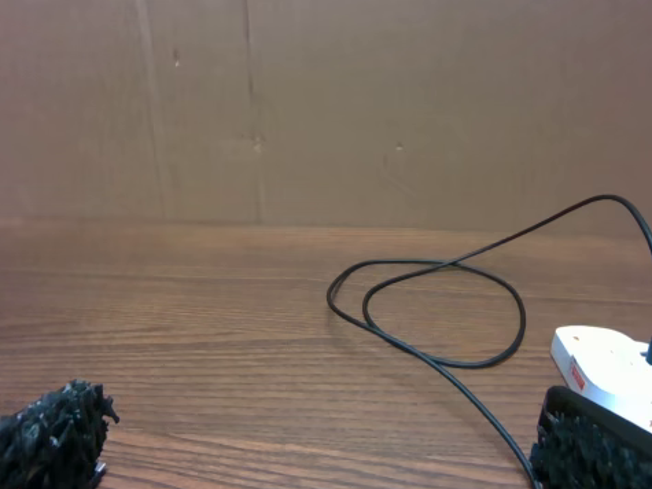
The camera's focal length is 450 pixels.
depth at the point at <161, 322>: 17 inches
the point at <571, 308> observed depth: 17 inches
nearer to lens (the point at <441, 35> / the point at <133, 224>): The point at <441, 35>
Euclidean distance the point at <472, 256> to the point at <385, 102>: 9 inches
